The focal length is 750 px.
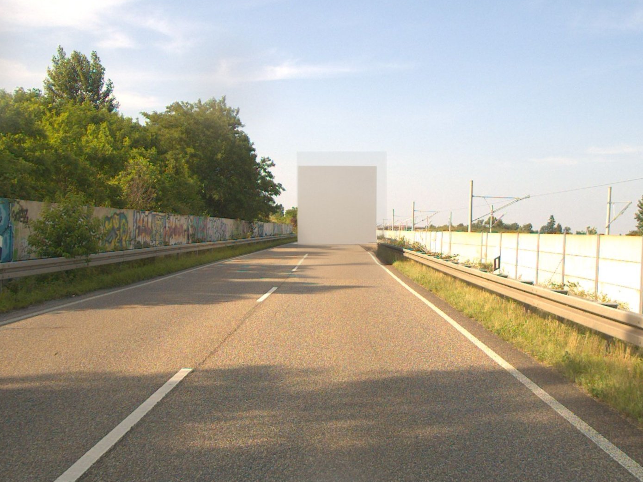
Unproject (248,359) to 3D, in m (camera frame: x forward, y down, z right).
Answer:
(8.91, 1.34, -0.87)

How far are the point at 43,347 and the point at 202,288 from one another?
9.54 meters

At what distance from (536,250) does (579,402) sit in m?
38.3

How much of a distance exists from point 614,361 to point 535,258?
3668cm

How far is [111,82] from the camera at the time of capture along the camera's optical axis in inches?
2578

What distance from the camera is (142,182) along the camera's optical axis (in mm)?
36528

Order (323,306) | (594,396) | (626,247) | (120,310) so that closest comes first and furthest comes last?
(594,396), (120,310), (323,306), (626,247)

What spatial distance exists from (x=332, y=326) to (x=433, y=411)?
5.52 metres

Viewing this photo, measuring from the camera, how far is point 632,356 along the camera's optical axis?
8.58m

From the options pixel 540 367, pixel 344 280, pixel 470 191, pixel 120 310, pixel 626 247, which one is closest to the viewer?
pixel 540 367

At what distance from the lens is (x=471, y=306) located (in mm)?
14271

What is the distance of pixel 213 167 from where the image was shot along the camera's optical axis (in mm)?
59442

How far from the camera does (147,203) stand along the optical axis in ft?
117

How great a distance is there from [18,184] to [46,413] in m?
16.5

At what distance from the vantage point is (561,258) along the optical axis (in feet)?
127

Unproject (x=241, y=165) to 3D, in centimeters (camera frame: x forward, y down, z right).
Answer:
(6312, -606, -669)

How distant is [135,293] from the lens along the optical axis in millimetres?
17600

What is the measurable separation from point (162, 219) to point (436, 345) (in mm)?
29040

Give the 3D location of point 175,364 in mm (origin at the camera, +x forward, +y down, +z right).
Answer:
(8638, 1342, -1664)

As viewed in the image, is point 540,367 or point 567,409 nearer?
point 567,409

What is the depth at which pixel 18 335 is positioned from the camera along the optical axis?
422 inches

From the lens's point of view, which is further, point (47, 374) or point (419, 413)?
point (47, 374)

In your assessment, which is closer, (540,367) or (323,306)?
(540,367)
